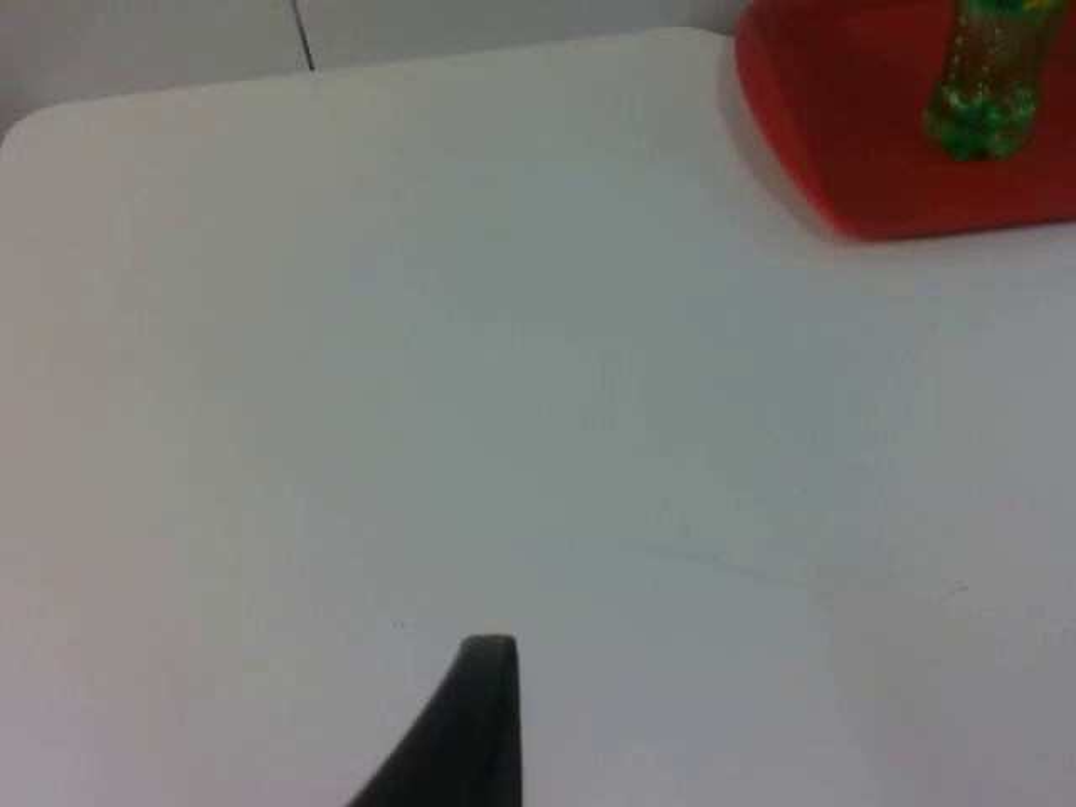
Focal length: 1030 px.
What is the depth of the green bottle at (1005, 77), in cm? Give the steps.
Real size: about 5.5 cm
Opposite edges: (945, 61), (1039, 86)
Apparent size = sqrt((1039 - 945)^2 + (86 - 61)^2) = 97 px
Depth = focal length * real size / apparent size = 1030 * 5.5 / 97 = 58.4 cm
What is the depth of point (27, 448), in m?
0.525
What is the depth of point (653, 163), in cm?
64.7
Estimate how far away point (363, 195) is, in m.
0.644
